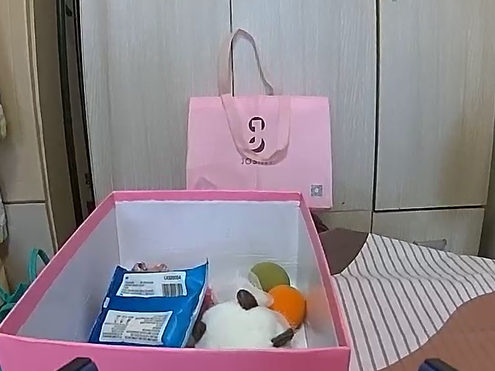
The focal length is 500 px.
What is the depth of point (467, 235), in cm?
112.4
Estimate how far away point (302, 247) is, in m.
0.414
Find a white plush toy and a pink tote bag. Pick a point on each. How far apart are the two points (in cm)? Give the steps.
White plush toy: pixel (241, 324), depth ≈ 32.9 cm
Pink tote bag: pixel (271, 142), depth ≈ 92.8 cm
Difference in the image plane ≈ 25.7 cm
Depth difference = 92.8 - 32.9 = 59.9 cm
Distance = sqrt(difference in the image plane^2 + depth difference^2) = sqrt(25.7^2 + 59.9^2) = 65.2 cm
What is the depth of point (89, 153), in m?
0.986
